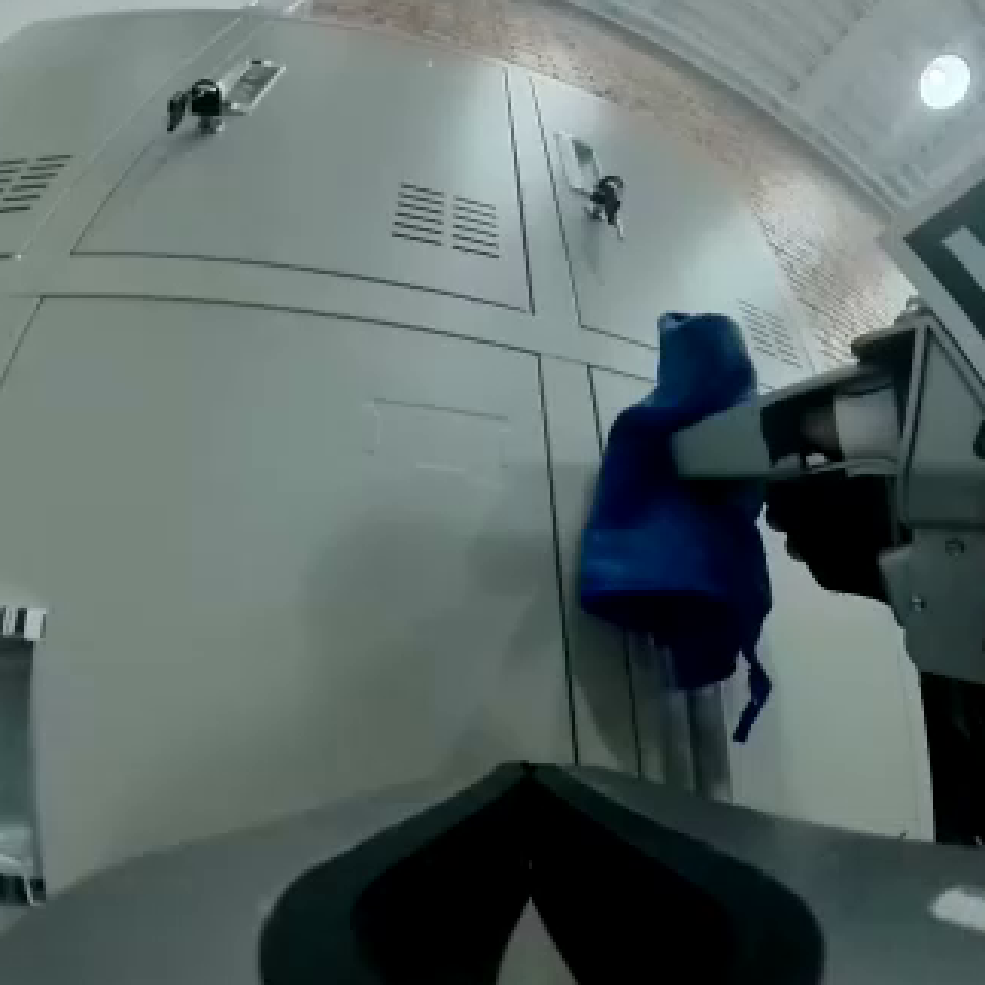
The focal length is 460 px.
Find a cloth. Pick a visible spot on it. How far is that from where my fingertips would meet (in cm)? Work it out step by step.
Where the fingertips would meet: at (565, 759), depth ~ 11.0 cm
Cloth: at (670, 554), depth ~ 18.6 cm
Ahead = object depth - fingertip depth = 18.6 - 11.0 = 7.6 cm
Right of the fingertips ~ 4.9 cm
Down from the fingertips ~ -5.1 cm
Total distance = sqrt(ahead**2 + right**2 + down**2) = sqrt(7.6**2 + 4.9**2 + (-5.1)**2) = 10.4 cm
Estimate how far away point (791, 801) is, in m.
0.22
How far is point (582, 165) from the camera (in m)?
0.34
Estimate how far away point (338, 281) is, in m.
0.21
